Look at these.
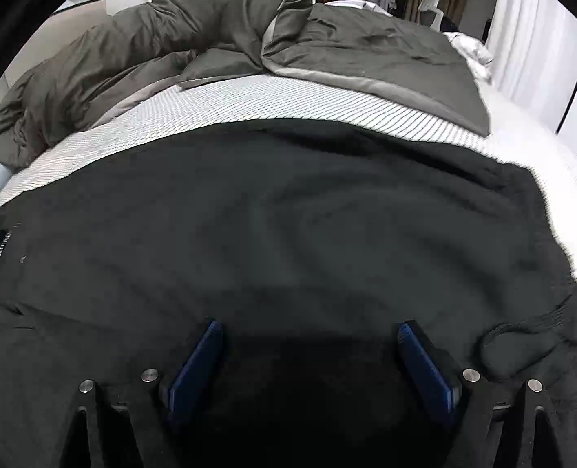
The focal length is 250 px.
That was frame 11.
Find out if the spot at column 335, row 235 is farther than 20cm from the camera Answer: no
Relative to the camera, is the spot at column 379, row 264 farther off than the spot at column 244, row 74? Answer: no
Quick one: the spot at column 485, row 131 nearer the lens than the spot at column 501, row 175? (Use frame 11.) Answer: no
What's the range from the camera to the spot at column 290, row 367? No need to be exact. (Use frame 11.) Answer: 10cm
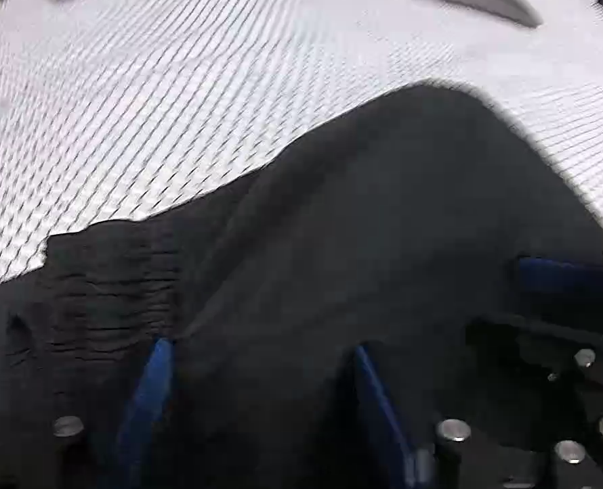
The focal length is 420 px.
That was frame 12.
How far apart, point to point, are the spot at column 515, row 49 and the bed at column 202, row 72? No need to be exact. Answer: 38cm
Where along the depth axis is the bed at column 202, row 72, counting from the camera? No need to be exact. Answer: 28cm
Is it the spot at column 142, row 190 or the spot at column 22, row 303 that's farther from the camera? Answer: the spot at column 142, row 190
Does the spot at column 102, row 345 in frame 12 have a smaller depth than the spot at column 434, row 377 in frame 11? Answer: no
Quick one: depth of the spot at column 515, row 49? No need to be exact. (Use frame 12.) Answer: 43cm
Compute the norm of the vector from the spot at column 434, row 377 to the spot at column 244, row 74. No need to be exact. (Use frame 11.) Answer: 63cm
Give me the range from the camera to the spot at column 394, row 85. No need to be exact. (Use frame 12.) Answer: 31cm
